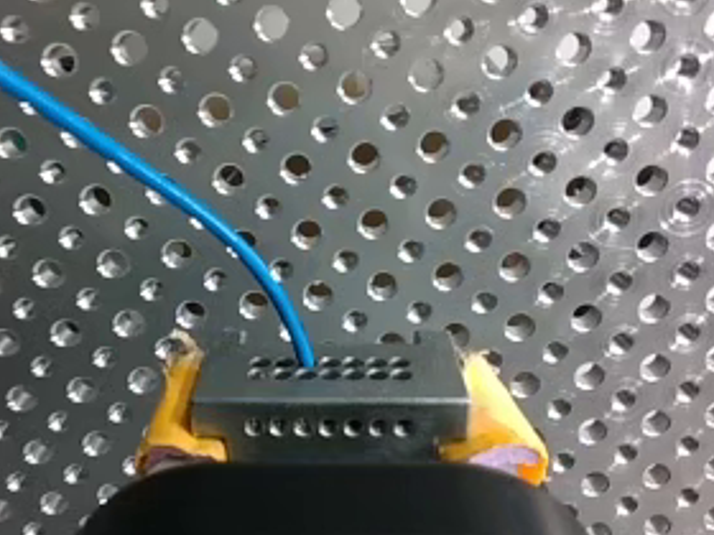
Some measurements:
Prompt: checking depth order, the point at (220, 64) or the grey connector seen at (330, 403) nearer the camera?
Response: The grey connector seen at (330, 403) is nearer the lens.

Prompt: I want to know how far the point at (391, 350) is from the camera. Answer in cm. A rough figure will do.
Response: I'd say 13 centimetres.

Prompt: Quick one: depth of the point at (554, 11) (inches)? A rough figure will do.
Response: The camera is 8 inches from the point at (554, 11).

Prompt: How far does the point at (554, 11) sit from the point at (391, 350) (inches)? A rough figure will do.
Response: Looks like 5 inches.

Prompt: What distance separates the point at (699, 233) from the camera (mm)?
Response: Somewhere near 232 millimetres.

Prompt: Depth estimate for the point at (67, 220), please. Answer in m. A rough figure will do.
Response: Approximately 0.22 metres.

